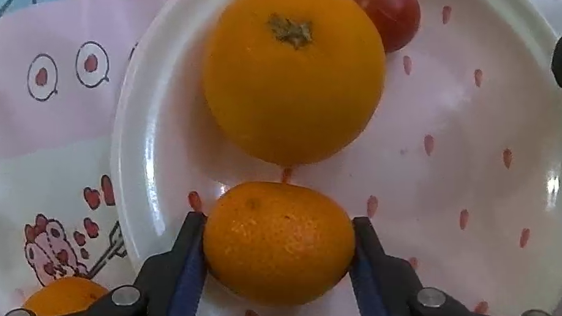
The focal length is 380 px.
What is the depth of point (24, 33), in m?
0.130
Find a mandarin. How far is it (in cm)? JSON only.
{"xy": [292, 63], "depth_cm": 10.5}
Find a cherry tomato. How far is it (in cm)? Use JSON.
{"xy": [388, 3], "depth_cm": 13.7}
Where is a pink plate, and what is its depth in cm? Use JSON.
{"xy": [469, 169], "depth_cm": 15.2}
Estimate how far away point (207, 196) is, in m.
0.138
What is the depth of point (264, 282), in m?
0.093
